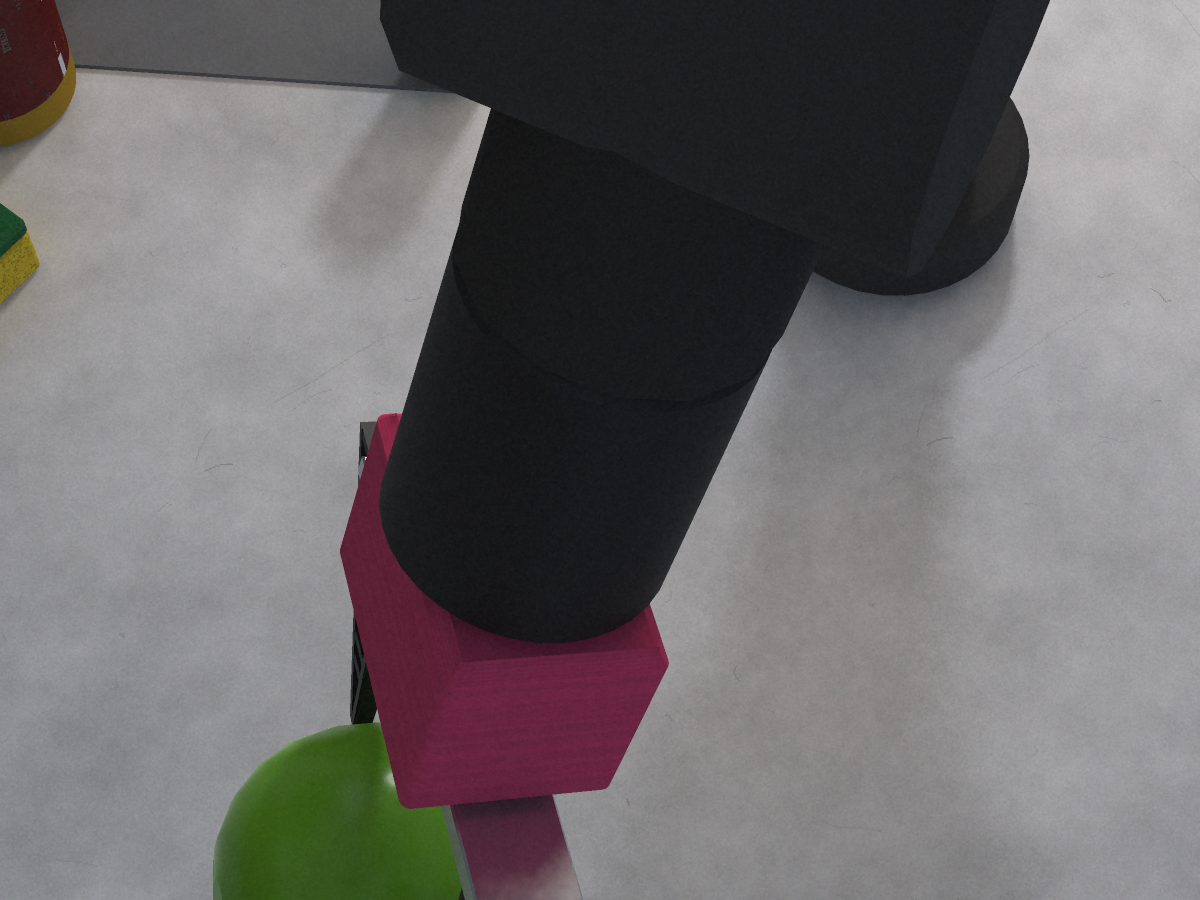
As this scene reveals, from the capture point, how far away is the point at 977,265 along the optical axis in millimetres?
843

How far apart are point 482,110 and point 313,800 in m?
0.43

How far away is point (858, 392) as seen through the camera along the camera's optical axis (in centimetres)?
82.7

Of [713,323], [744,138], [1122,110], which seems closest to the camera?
[744,138]

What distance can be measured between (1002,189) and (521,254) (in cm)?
50.7

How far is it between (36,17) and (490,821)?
18.95 inches

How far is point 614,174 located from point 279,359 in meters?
0.52

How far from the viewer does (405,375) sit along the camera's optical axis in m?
0.83

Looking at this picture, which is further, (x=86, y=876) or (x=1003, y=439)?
(x=1003, y=439)

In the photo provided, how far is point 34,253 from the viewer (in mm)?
836

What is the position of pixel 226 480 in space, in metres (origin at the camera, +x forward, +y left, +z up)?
(0.807, 0.132, -0.011)

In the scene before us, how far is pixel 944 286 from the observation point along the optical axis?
0.84m

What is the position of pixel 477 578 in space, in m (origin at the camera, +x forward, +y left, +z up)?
(0.399, 0.021, -0.022)

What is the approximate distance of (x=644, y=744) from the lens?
30.10 inches

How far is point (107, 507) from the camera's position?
0.80m

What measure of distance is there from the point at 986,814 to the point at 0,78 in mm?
438

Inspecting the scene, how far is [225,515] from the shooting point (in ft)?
2.63

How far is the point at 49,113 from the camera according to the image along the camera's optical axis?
86.6cm

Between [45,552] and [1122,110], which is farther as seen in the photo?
[1122,110]

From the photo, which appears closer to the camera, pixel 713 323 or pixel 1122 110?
pixel 713 323

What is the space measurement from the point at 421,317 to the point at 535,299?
491 millimetres

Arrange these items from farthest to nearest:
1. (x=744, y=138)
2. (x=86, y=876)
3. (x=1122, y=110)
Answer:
(x=1122, y=110) → (x=86, y=876) → (x=744, y=138)

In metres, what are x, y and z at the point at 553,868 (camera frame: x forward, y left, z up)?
(0.440, 0.009, -0.081)
